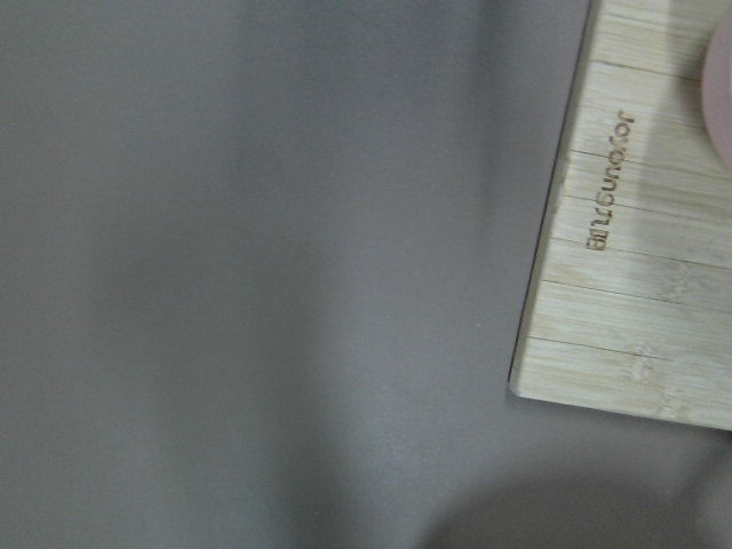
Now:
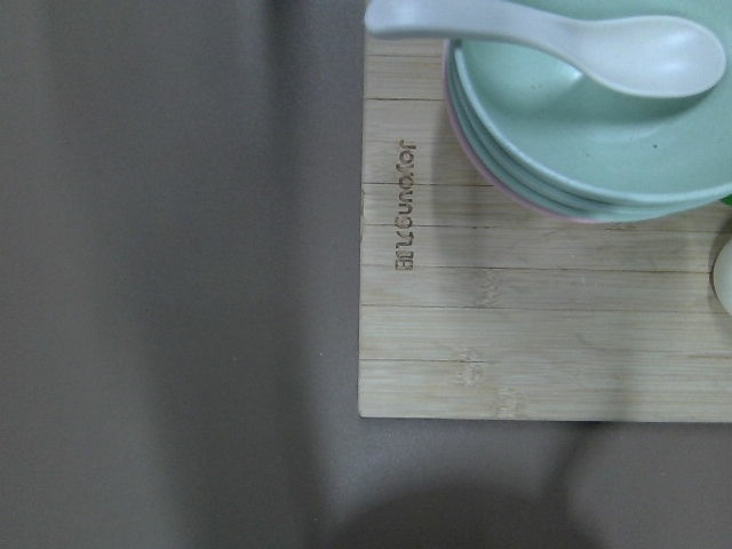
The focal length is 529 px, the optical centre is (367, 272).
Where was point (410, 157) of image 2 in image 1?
[625, 130]
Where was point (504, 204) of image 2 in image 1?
[713, 196]
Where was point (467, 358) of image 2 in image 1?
[640, 352]
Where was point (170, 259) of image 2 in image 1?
[340, 200]
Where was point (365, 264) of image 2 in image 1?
[555, 238]
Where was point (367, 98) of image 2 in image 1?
[593, 60]
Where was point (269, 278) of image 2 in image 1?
[441, 236]
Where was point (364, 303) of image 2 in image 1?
[545, 278]
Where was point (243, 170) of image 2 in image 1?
[434, 117]
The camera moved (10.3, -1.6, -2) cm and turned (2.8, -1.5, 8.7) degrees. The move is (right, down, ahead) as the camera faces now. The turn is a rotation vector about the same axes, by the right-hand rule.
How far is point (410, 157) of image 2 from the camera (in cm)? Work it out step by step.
Same point in image 1: (625, 130)
Lens distortion: small
Corrected for the turn = (625, 130) rotated by (-2.8, 1.5, -8.7) degrees = (616, 118)
Disparity in x = 616 - 410 = 206 px
Pixels from centre = 616 - 367 = 249 px
Depth = (focal length * move right - pixels from centre * move ahead) / disparity = (529 * 10.3 - 249 * (-2)) / 206 = (5448.7 - (-498)) / 206 = 5946.7 / 206 = 28.9 cm
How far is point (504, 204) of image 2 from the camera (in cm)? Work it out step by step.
Same point in image 1: (713, 196)
Lens distortion: small
Corrected for the turn = (713, 196) rotated by (-2.8, 1.5, -8.7) degrees = (716, 168)
Disparity in x = 716 - 504 = 212 px
Pixels from centre = 716 - 367 = 349 px
Depth = (focal length * move right - pixels from centre * move ahead) / disparity = (529 * 10.3 - 349 * (-2)) / 212 = (5448.7 - (-698)) / 212 = 6146.7 / 212 = 29.0 cm
